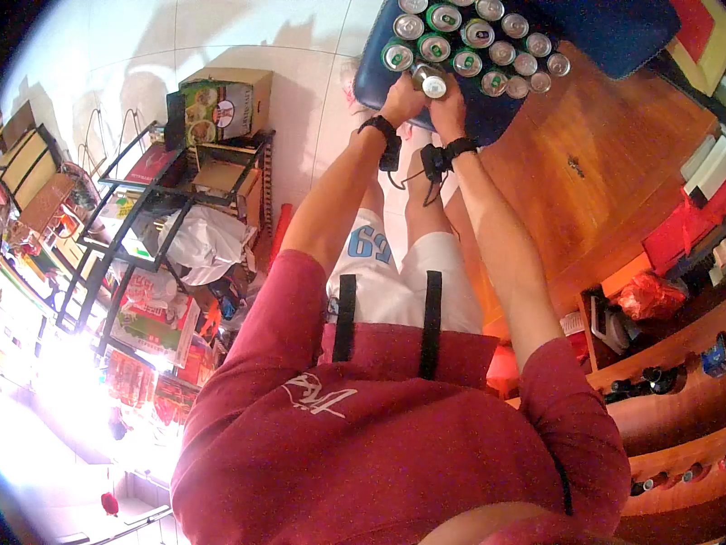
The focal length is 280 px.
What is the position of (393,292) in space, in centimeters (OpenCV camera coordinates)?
(5.8, 3.9, 53.1)

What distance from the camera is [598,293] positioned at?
1.874ft

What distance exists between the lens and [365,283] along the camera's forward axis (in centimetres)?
54.1

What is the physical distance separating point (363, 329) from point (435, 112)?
1.352 ft

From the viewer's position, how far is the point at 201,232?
84.7 cm

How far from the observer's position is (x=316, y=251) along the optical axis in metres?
0.33

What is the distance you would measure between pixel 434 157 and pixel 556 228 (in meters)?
0.43

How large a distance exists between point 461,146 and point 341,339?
40.0cm

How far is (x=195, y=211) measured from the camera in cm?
85.7

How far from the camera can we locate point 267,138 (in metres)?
1.10

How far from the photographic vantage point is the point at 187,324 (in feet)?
2.95

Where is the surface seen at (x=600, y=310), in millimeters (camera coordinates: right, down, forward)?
(658, 106, 560)

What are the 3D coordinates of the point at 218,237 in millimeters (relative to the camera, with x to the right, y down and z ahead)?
(-507, -121, 876)

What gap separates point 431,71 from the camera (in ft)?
1.32

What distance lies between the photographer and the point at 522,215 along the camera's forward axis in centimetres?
74.7
